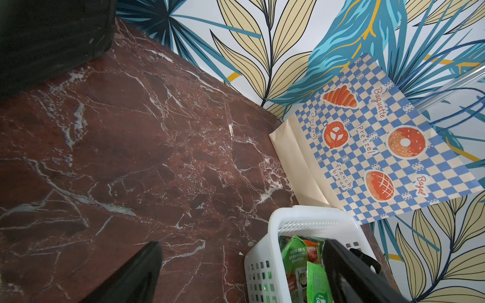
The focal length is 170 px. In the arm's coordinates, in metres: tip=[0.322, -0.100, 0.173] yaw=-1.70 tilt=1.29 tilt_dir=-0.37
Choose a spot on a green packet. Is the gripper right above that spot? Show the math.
Green packet: at (322, 287)
Spot straight below the gripper: (151, 279)
Offset right in the image ~ 0.168 m
Offset up in the image ~ -0.004 m
Image right, in the arm's axes = (cos(yaw), sin(yaw)) = (cos(-1.70), sin(-1.70)) = (-0.129, -0.992)
Image up, in the arm's axes = (-sin(yaw), cos(yaw)) = (0.992, -0.129)
Move = offset right * image right + offset up * image up = 0.168 * (-0.129, -0.992) + (-0.004) * (0.992, -0.129) = (-0.026, -0.166) m
Target = tip + move = (0.322, -0.100) + (-0.026, -0.166) = (0.296, -0.266) m
Distance to move = sqrt((-0.026)**2 + (-0.166)**2) = 0.168 m
Lined up (within 0.02 m)? 0.168 >= 0.02, so no
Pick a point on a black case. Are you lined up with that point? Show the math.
Black case: at (54, 34)
Spot straight below the gripper: (151, 279)
Offset right in the image ~ -0.185 m
Offset up in the image ~ 0.182 m
Image right, in the arm's axes = (cos(yaw), sin(yaw)) = (cos(-1.70), sin(-1.70)) = (-0.129, -0.992)
Image up, in the arm's axes = (-sin(yaw), cos(yaw)) = (0.992, -0.129)
Move = offset right * image right + offset up * image up = -0.185 * (-0.129, -0.992) + 0.182 * (0.992, -0.129) = (0.204, 0.160) m
Target = tip + move = (0.322, -0.100) + (0.204, 0.160) = (0.526, 0.060) m
Distance to move = sqrt(0.204**2 + 0.160**2) = 0.259 m
Lined up (within 0.02 m)? 0.259 >= 0.02, so no
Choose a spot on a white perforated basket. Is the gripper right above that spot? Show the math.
White perforated basket: at (325, 222)
Spot straight below the gripper: (151, 279)
Offset right in the image ~ 0.238 m
Offset up in the image ~ 0.085 m
Image right, in the arm's axes = (cos(yaw), sin(yaw)) = (cos(-1.70), sin(-1.70)) = (-0.129, -0.992)
Image up, in the arm's axes = (-sin(yaw), cos(yaw)) = (0.992, -0.129)
Move = offset right * image right + offset up * image up = 0.238 * (-0.129, -0.992) + 0.085 * (0.992, -0.129) = (0.054, -0.247) m
Target = tip + move = (0.322, -0.100) + (0.054, -0.247) = (0.376, -0.347) m
Distance to move = sqrt(0.054**2 + (-0.247)**2) = 0.253 m
Lined up (within 0.02 m)? 0.253 >= 0.02, so no
